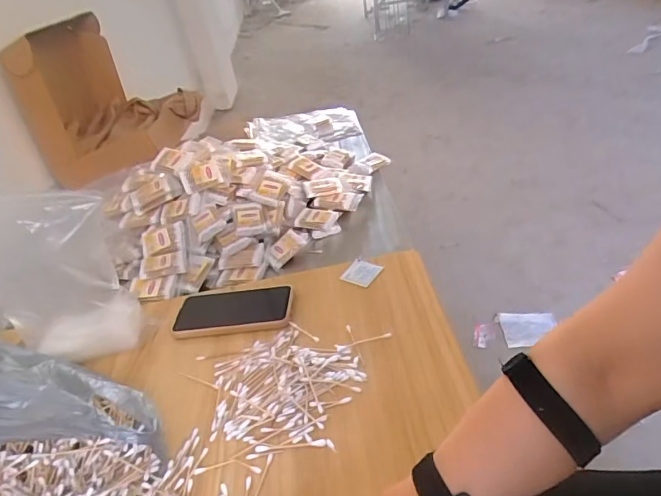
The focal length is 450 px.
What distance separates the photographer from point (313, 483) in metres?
0.434

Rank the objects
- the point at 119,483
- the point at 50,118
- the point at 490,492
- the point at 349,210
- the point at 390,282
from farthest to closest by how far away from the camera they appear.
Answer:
the point at 50,118
the point at 349,210
the point at 390,282
the point at 119,483
the point at 490,492

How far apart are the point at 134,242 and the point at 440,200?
1389 mm

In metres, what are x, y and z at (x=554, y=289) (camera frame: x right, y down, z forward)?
(0.696, 0.130, 1.331)

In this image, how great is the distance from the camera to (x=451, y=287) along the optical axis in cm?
142.3

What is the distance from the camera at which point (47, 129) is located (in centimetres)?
112.2

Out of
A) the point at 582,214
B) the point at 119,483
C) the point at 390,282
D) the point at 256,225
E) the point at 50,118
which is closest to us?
the point at 119,483

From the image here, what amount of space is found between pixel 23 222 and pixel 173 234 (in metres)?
0.331

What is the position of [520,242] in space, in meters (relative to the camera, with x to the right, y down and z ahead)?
(0.672, -0.019, 1.522)

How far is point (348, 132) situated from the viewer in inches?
52.41

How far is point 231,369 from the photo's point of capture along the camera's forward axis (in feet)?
1.866

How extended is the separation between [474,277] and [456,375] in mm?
991

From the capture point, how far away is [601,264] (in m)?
1.371

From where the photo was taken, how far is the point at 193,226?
84.5 cm

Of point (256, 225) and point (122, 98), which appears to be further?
point (122, 98)

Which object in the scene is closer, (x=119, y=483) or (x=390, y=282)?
(x=119, y=483)

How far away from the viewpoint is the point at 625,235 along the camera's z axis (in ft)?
4.618

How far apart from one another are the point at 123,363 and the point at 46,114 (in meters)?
0.772

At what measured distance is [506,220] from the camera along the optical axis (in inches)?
64.25

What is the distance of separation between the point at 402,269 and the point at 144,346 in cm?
37.7

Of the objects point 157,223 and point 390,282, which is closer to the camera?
point 390,282

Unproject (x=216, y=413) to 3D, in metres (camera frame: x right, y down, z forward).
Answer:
(-0.127, 0.187, 0.517)

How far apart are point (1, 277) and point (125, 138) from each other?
2.329ft
